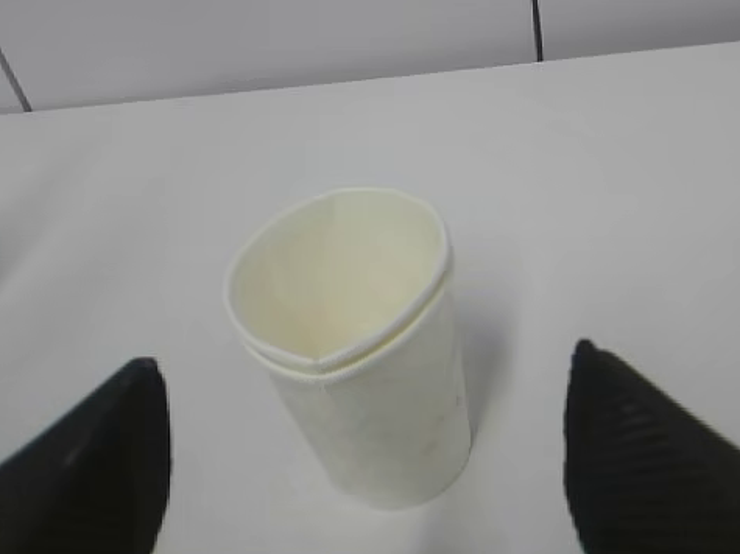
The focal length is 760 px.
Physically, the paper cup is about 10.1 cm in length.
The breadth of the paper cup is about 6.0 cm.
